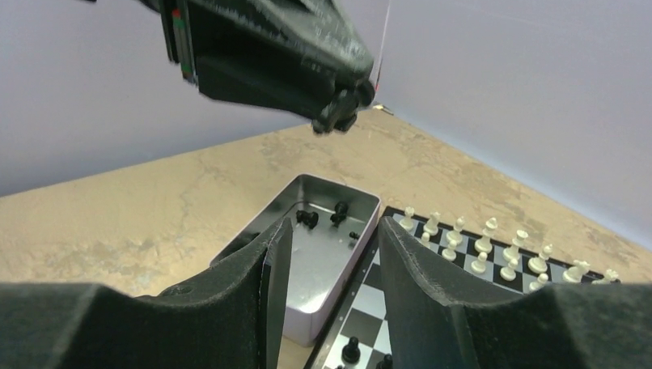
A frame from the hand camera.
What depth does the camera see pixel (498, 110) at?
23.6 in.
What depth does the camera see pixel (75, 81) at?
18.3 in.
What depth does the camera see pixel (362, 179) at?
21.6 in.
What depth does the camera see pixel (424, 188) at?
21.3 in.
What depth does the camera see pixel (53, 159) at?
19.3 in.
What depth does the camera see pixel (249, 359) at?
3.1 in.
